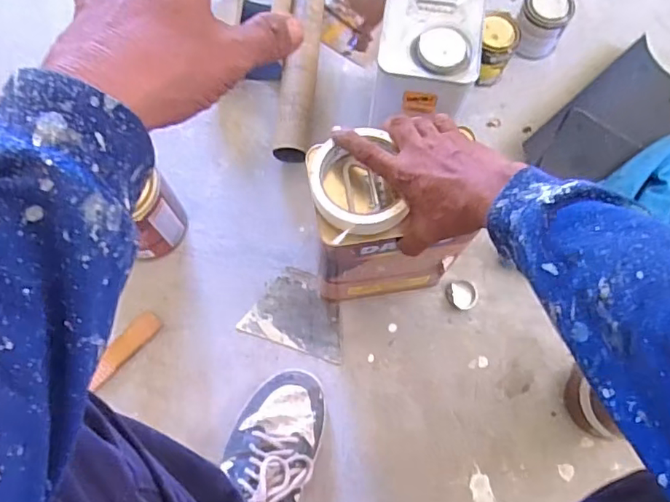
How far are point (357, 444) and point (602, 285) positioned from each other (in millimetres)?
468

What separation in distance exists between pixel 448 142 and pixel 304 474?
404 millimetres

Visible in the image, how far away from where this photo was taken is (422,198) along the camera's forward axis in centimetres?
46.9

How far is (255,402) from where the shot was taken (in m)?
0.687

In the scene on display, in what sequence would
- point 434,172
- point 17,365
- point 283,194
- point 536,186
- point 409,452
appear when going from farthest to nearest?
point 283,194 → point 409,452 → point 434,172 → point 536,186 → point 17,365

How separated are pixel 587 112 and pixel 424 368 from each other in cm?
45.0

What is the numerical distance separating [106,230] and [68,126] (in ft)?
0.137

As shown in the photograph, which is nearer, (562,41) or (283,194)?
(283,194)

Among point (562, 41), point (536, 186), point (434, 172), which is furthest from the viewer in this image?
point (562, 41)

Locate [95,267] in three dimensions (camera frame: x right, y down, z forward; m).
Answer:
(-0.093, 0.006, 0.214)

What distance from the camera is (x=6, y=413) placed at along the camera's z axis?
0.206 metres

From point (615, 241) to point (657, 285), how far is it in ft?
0.140

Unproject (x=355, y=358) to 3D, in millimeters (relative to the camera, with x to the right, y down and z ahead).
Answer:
(28, 144, 740)

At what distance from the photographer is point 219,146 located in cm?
86.0

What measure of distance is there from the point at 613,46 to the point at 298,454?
0.779 meters

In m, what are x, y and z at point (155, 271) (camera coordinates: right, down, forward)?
(-0.253, 0.029, 0.780)

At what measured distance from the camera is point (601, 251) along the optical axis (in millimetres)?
334

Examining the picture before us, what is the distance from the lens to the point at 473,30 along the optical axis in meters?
0.592

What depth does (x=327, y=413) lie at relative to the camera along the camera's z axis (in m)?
0.718

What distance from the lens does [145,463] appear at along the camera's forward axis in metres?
0.379

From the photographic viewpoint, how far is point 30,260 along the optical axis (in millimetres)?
211

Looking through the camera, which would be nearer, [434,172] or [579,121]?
[434,172]

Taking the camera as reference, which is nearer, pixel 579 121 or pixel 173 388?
pixel 173 388
